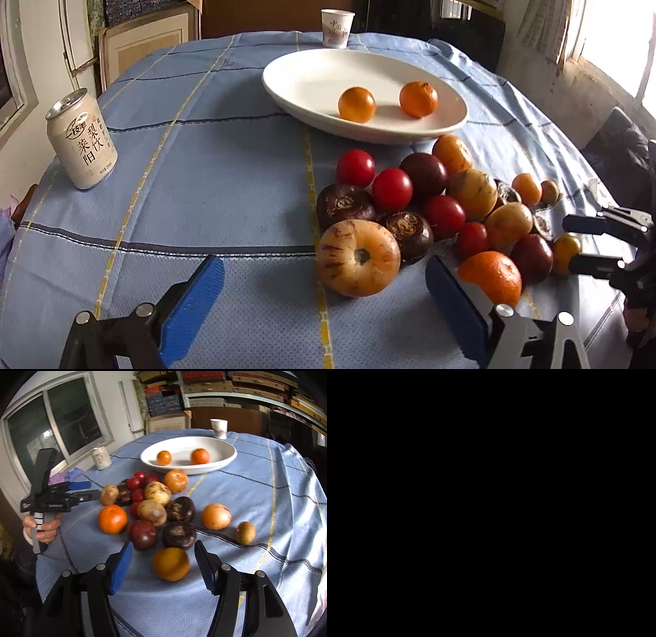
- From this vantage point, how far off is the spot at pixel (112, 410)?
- Around 106.6 centimeters.
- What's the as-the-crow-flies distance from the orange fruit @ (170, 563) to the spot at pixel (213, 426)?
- About 55.7 centimeters apart.
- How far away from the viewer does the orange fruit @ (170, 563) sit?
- It's 11.3 centimeters away.
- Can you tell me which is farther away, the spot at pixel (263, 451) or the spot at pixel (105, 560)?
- The spot at pixel (263, 451) is farther.
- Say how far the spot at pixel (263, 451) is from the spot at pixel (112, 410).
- I get 159.7 centimeters.
